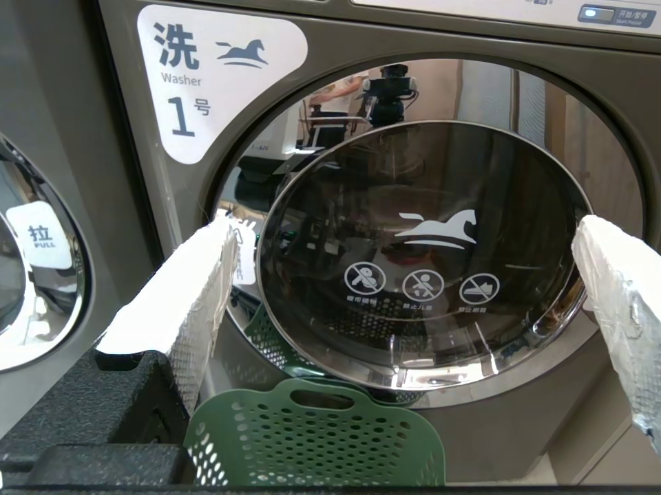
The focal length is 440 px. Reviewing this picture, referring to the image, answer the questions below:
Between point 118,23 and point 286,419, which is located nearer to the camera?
point 118,23

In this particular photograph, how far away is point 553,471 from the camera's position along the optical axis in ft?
2.920

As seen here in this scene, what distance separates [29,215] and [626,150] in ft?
2.203

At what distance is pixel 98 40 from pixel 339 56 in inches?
10.04

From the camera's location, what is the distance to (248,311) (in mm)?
607

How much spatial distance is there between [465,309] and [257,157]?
32.9 centimetres

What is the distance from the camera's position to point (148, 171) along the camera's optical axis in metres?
0.521

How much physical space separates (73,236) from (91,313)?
0.136 metres

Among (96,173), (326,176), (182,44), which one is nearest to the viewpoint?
(182,44)

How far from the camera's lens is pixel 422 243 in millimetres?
529

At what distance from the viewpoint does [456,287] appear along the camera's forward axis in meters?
0.565

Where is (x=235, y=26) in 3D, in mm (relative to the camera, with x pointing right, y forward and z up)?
(-80, 389, 188)

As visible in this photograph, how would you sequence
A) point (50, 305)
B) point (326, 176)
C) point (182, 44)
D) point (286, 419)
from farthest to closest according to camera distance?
point (286, 419)
point (50, 305)
point (326, 176)
point (182, 44)

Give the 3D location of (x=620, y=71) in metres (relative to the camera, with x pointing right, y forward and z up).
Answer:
(0.259, 0.380, 0.157)

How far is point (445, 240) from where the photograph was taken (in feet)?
1.721

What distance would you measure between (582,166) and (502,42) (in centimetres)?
16.9

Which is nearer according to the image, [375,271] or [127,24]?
[127,24]

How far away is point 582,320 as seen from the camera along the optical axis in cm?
57.9

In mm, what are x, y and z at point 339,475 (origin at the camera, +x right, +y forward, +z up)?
(18, 826, -418)

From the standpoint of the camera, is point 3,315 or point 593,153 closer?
point 593,153

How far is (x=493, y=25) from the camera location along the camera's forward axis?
0.362 metres

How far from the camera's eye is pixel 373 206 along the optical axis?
1.648ft

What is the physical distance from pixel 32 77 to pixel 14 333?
396 millimetres
